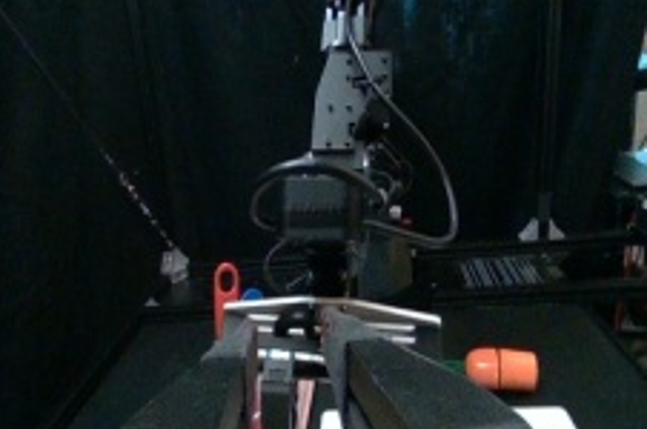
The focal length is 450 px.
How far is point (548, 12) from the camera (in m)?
0.754
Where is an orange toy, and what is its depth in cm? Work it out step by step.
Position in the image: (502, 367)
Endpoints: (465, 368), (536, 368)
Size in the image = 536 - 465 = 71 px
Actual size ~ 7.8 cm
Distance from the camera = focal length * actual size / size in the image = 450 * 7.8 / 71 = 49.4 cm
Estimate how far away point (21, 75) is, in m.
0.568
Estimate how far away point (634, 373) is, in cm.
52.7
